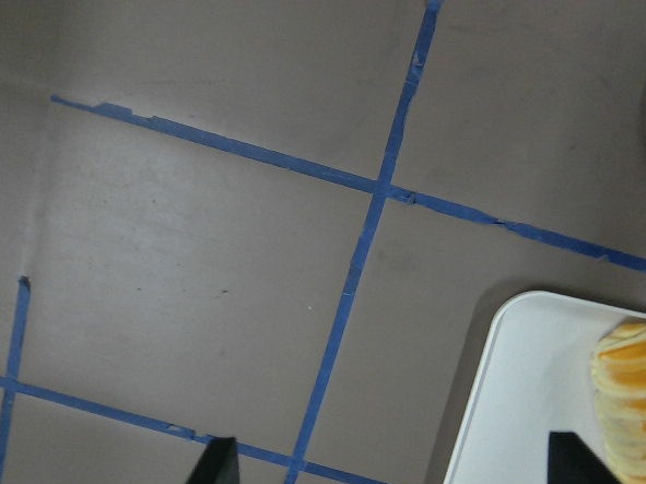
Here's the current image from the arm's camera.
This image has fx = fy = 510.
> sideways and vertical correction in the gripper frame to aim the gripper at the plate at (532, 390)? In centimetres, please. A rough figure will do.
Right: 13 cm, down: 7 cm.
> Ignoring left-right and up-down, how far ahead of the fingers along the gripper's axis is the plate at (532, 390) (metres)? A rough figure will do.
0.24 m.
